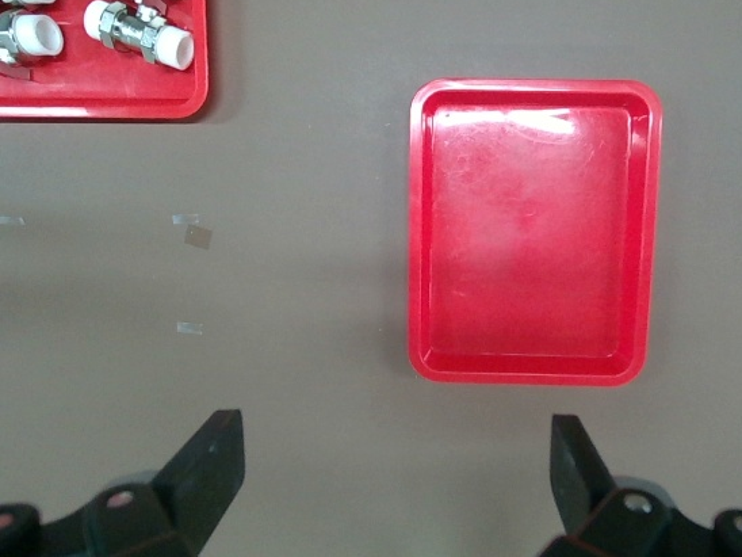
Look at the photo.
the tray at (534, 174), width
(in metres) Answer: 0.259 m
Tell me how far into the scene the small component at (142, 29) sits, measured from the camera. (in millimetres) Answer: 535 mm
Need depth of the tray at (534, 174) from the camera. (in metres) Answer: 0.581 m
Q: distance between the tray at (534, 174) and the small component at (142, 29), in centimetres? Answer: 43.8 cm
